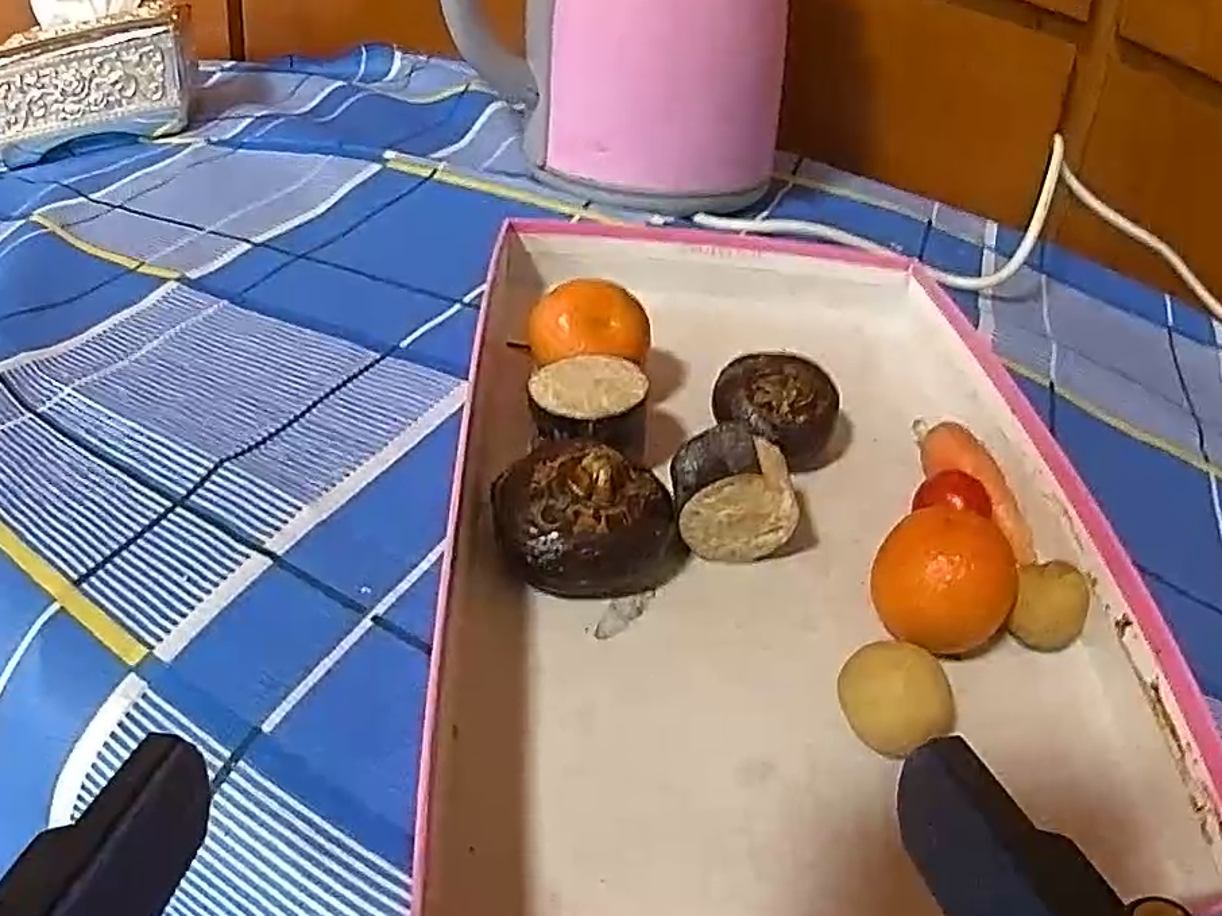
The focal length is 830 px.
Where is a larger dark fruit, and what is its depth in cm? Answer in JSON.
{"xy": [584, 520], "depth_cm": 20.7}
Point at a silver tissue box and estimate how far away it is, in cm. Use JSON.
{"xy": [104, 74], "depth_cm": 50.6}
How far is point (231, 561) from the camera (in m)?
0.220
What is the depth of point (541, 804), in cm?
17.1
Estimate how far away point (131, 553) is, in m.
0.220
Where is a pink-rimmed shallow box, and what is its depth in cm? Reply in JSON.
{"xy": [652, 818], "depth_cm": 17.0}
